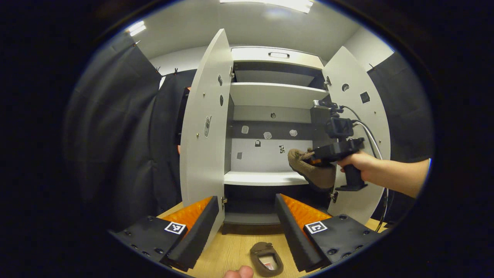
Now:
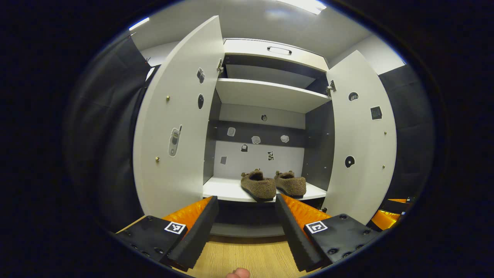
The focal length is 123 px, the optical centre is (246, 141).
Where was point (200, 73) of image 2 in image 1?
[219, 78]
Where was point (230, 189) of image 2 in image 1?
[248, 177]
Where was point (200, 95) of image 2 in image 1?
[221, 95]
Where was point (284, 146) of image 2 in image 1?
[293, 140]
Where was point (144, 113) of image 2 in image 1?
[190, 102]
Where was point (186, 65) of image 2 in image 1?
[211, 72]
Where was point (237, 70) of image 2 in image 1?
[245, 75]
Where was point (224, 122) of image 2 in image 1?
[238, 121]
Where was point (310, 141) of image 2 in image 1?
[316, 133]
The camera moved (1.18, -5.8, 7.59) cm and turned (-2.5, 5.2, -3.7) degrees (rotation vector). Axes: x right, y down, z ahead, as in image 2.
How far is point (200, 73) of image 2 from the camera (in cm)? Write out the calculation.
In image 1: (219, 78)
Lens distortion: too large to triangulate
Depth by eye ≈ 24.6 cm
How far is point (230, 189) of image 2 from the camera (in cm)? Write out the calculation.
In image 1: (248, 177)
Lens distortion: too large to triangulate
Depth by eye ≈ 44.6 cm
